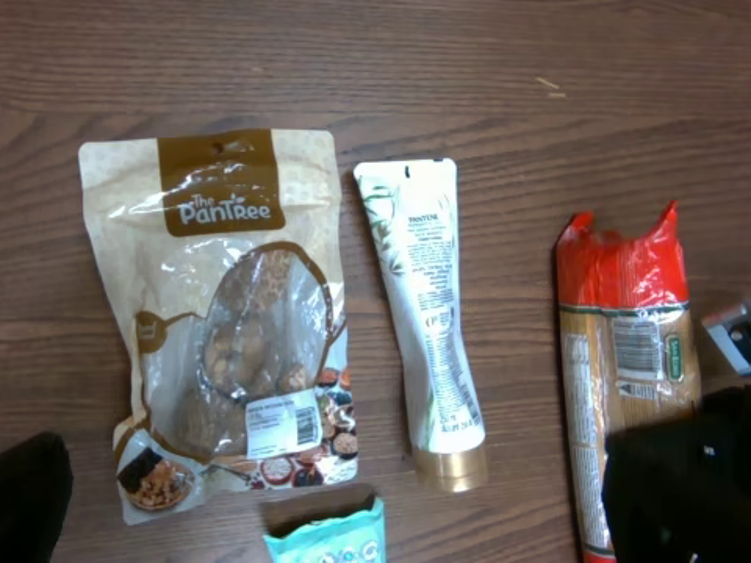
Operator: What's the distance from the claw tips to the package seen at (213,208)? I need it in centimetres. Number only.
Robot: 22.5
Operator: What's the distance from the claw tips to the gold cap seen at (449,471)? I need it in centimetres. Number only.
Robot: 24.2
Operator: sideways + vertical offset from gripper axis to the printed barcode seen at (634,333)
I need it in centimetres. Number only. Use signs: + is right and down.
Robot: 19.8, 10.2
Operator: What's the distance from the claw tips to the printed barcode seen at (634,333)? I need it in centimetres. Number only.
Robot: 30.6
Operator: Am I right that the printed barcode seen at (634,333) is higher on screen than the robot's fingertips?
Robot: yes
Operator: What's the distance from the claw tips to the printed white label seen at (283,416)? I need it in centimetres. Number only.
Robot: 22.7
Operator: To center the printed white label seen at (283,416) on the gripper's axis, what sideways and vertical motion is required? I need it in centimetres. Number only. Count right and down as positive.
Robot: -2.8, 14.1
